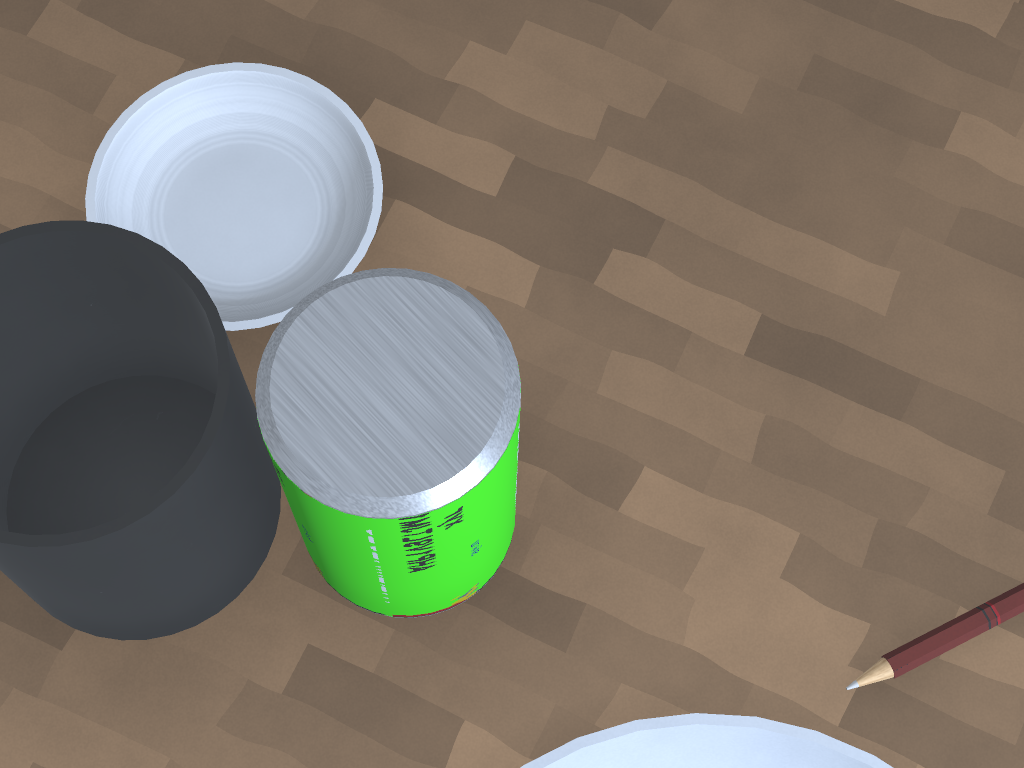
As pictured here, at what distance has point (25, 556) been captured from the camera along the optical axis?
435mm

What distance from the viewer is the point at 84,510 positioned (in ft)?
1.770

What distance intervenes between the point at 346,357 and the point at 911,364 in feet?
0.706

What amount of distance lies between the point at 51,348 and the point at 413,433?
146 millimetres

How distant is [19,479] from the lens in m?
0.543

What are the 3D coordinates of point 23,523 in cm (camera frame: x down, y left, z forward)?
(4.3, 15.1, 53.8)

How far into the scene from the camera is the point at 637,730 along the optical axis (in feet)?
1.559

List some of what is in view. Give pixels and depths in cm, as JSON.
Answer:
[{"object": "bowl", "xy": [243, 184], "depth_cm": 57.8}]

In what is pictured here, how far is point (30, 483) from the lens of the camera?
0.542 metres

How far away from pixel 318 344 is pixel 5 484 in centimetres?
15.7

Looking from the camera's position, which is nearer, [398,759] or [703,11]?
[398,759]

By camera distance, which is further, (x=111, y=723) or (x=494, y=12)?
(x=494, y=12)

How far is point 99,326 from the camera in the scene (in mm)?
514

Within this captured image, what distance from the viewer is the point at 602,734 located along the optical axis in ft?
1.557

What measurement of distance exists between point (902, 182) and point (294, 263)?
0.672 ft

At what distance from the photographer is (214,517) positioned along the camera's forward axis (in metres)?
0.467

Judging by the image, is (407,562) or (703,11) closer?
(407,562)

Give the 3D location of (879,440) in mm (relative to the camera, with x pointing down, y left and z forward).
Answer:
(18, -117, 554)
